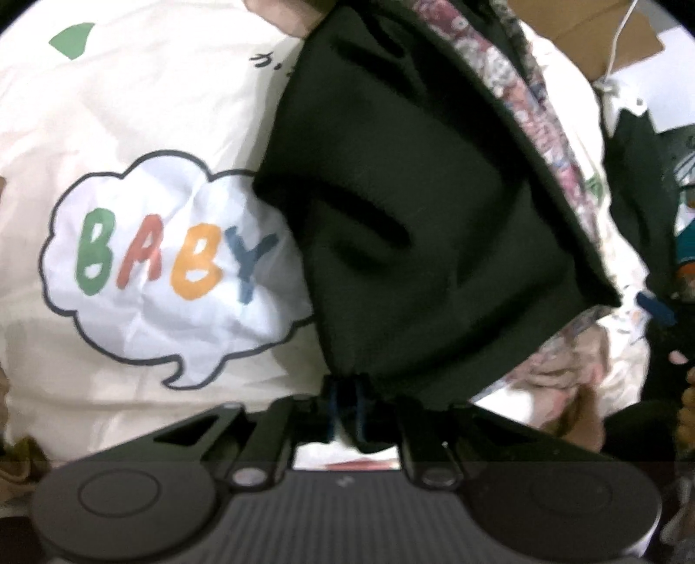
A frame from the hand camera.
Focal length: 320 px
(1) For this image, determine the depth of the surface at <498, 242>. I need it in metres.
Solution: 0.209 m
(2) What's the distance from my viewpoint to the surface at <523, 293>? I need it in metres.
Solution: 0.218 m
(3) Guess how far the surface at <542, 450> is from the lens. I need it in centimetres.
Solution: 6.5 cm
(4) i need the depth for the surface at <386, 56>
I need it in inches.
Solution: 6.7 in
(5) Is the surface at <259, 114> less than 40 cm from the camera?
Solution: yes
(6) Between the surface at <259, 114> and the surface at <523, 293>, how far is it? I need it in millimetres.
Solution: 223 mm
